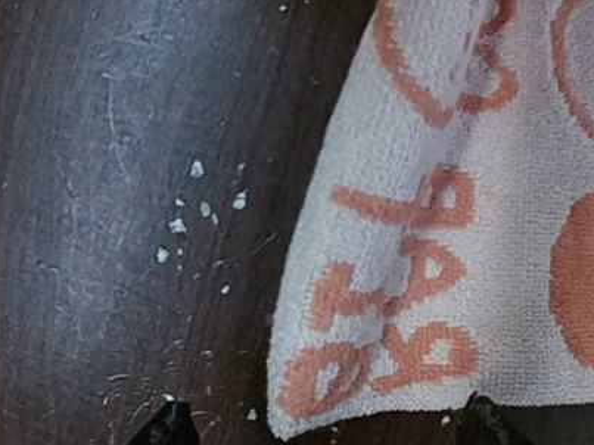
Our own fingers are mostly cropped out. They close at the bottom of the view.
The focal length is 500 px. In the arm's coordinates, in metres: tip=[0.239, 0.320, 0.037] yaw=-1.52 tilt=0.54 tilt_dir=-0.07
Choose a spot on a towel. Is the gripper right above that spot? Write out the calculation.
Towel: at (541, 221)
Going straight down, the gripper lands at: (325, 407)
Offset right in the picture ≈ 0.054 m
Offset up in the picture ≈ 0.040 m
Picture right, in the arm's axes = (cos(yaw), sin(yaw)) = (cos(-1.52), sin(-1.52)) = (0.051, -0.999)
Picture up, in the arm's axes = (-sin(yaw), cos(yaw)) = (0.999, 0.051)
Move = offset right × picture right + offset up × picture up = 0.054 × (0.051, -0.999) + 0.040 × (0.999, 0.051) = (0.043, -0.052) m
Goal = tip + move = (0.239, 0.320) + (0.043, -0.052) = (0.282, 0.268) m
Length of the move = √(0.043² + (-0.052)²) = 0.067 m
Lined up (within 0.02 m)? 0.067 ≥ 0.02, so no
